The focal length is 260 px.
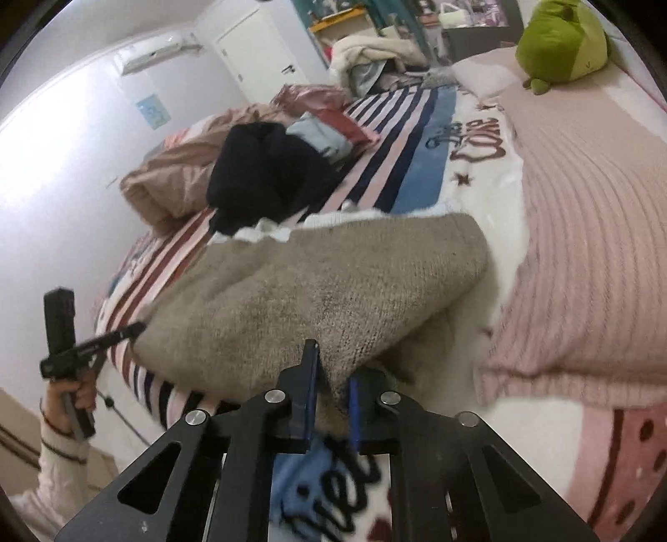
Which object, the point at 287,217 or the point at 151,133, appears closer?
the point at 287,217

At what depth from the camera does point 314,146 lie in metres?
0.443

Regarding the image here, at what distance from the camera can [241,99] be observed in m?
2.706

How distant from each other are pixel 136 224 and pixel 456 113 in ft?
8.248

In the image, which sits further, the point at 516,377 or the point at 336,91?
the point at 336,91

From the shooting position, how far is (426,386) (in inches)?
6.47

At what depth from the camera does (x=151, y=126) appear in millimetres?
1805

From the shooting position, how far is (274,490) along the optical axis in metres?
0.158

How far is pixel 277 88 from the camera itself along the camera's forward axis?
2546mm

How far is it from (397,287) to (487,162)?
319 millimetres

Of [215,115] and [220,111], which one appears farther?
[220,111]

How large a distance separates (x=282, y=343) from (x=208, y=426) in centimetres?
8.8

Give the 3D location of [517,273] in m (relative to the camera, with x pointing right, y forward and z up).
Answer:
(0.167, 0.182, 0.009)

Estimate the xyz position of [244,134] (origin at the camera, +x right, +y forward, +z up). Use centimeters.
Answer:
(-16.0, 41.4, 28.6)

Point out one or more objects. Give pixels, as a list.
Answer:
- pink ribbed blanket [584,250]
- green plush toy [563,42]

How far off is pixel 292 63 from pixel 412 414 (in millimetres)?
3444

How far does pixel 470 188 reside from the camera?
286mm

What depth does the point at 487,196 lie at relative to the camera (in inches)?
10.34
